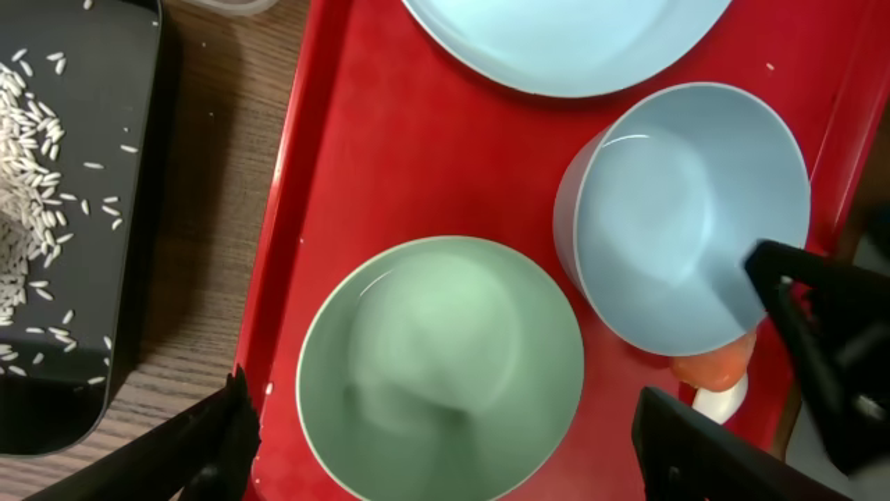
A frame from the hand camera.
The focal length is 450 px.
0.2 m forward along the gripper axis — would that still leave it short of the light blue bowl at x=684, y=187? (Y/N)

N

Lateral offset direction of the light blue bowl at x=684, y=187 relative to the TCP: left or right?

right

